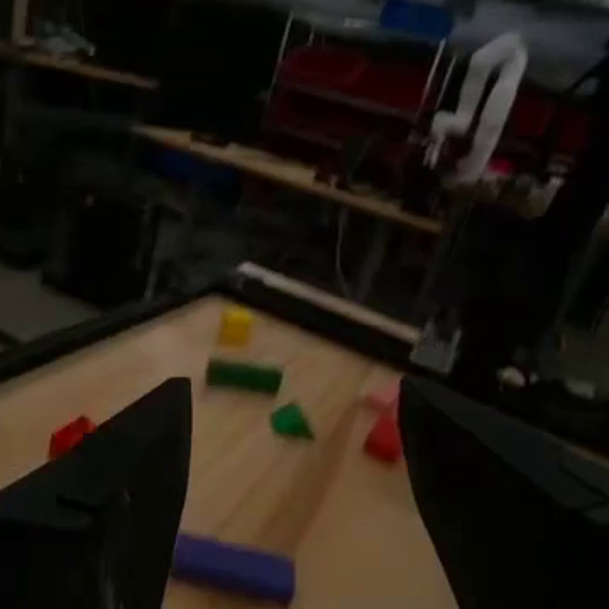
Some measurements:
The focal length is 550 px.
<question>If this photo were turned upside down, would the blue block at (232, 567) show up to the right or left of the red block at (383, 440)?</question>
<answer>right</answer>
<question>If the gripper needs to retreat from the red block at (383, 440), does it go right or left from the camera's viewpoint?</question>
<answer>left</answer>
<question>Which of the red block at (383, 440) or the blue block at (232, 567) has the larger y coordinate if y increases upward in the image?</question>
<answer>the red block</answer>
